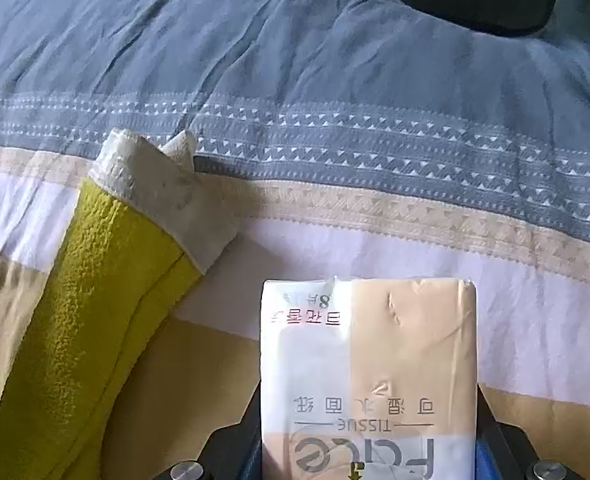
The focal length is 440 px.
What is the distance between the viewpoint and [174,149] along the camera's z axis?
0.636 feet

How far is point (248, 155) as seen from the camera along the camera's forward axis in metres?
0.224

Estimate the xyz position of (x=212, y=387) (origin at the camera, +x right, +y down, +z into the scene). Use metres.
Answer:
(-0.035, 0.060, 0.176)

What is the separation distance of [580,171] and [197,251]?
0.189 metres

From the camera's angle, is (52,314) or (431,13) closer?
(52,314)

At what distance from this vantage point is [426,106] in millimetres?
222

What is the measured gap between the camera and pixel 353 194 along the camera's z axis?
20.3 cm

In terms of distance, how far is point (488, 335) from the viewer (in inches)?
6.49

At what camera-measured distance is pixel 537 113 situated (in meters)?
0.212

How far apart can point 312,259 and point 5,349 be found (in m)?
0.182

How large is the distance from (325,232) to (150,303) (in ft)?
0.271

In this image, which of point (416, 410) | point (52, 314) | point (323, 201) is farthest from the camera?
point (323, 201)

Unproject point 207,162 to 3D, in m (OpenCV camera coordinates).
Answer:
(-0.046, -0.040, 0.226)

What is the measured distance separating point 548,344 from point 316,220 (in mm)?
115

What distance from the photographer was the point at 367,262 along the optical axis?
7.38 inches

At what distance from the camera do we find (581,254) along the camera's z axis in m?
0.171

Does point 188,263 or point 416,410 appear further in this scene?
point 188,263

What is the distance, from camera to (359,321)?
0.091 m

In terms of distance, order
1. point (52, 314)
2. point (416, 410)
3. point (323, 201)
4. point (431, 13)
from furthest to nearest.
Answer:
point (431, 13) → point (323, 201) → point (52, 314) → point (416, 410)

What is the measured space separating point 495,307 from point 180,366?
5.36 inches

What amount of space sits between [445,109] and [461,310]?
16.2cm

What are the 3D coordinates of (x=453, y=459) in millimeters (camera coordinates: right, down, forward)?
(32, 45, 79)

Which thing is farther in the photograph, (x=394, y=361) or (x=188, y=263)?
(x=188, y=263)
